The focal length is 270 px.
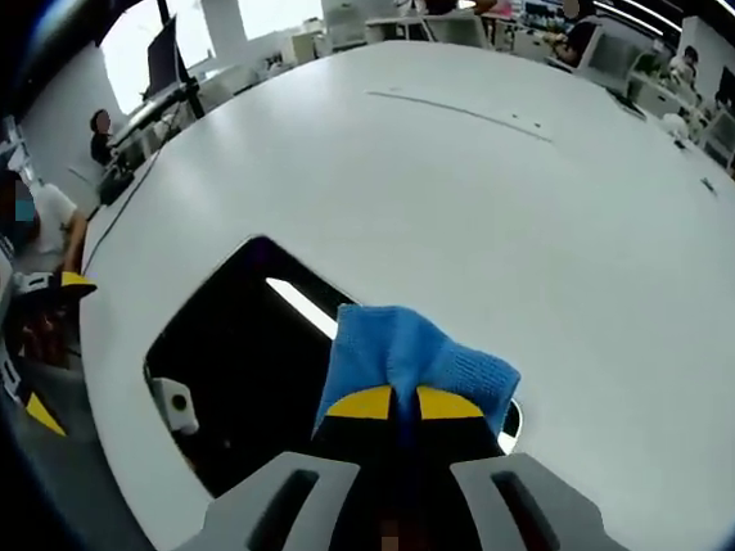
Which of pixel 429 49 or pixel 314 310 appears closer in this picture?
pixel 314 310

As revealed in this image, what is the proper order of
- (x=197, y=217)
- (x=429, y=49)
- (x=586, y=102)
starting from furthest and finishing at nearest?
(x=429, y=49) → (x=586, y=102) → (x=197, y=217)

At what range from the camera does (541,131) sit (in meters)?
0.25

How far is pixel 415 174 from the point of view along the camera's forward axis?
0.743ft

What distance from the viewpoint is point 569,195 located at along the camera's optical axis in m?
0.19

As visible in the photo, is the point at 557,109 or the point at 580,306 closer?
the point at 580,306

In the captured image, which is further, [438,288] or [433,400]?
[438,288]

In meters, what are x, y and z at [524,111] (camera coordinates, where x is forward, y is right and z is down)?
(0.290, 0.223, -0.240)

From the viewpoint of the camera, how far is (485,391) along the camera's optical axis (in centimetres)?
9.6

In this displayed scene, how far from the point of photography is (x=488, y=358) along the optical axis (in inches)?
3.94

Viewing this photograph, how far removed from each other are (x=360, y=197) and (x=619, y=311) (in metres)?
0.22

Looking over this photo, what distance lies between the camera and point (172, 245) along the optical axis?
0.23 meters

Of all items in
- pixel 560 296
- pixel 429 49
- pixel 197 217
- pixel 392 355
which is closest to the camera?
pixel 392 355

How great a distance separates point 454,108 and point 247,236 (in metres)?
0.30

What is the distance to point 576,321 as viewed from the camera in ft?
0.43

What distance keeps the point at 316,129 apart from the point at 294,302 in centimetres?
25.4

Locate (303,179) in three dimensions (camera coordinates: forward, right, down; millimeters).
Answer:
(248, -64, -93)

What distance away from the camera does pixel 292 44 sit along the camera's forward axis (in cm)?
297.6

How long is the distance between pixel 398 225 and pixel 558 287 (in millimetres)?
122

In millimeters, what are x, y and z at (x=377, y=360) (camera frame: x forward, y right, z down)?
(120, 4, 39)

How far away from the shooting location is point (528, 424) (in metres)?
0.11

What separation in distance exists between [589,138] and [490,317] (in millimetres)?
330

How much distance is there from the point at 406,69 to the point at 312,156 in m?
0.37
